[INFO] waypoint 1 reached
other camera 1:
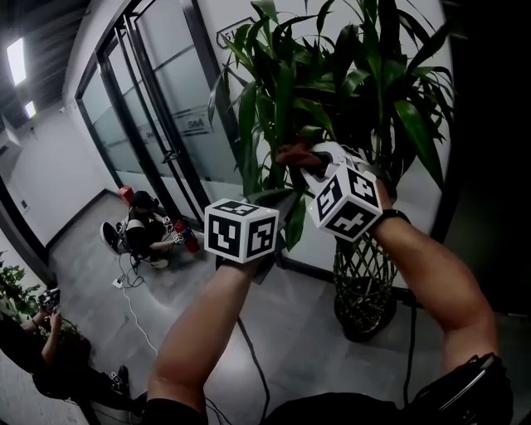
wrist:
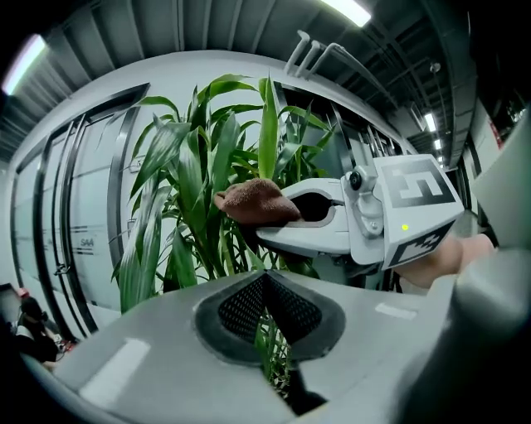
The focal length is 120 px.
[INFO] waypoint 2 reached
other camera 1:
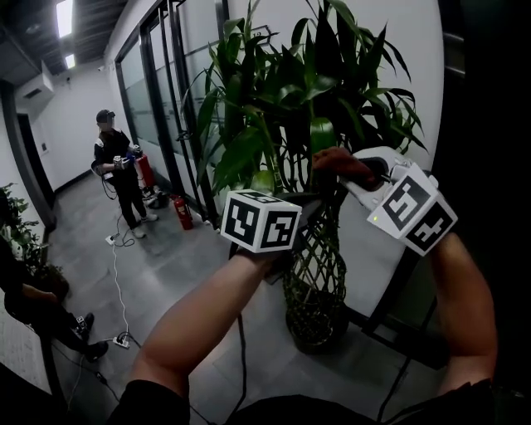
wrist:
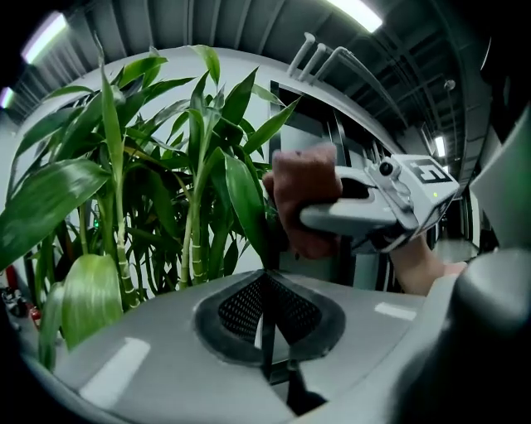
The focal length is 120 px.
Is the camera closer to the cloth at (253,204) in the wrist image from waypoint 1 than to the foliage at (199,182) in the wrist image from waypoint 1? yes
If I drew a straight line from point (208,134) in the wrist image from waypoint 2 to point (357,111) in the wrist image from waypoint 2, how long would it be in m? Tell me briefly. About 2.117 m, straight-line.
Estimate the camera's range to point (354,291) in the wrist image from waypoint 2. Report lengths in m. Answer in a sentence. It's roughly 0.053 m from the lens.
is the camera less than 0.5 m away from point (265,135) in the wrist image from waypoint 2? yes
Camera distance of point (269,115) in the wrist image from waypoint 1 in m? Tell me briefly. Looks like 0.145 m.
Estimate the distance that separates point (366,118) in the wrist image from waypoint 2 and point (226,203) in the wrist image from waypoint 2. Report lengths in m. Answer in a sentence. I'd say 2.316 m.
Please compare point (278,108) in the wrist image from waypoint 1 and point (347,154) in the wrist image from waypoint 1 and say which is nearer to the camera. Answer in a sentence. Point (278,108) in the wrist image from waypoint 1 is nearer the lens.
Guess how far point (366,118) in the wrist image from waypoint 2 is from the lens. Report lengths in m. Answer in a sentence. It's 1.280 m away.
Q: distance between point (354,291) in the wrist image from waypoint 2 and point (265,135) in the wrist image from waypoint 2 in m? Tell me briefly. Around 0.284 m.
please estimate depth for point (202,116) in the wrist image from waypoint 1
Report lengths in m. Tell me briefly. Around 0.185 m.
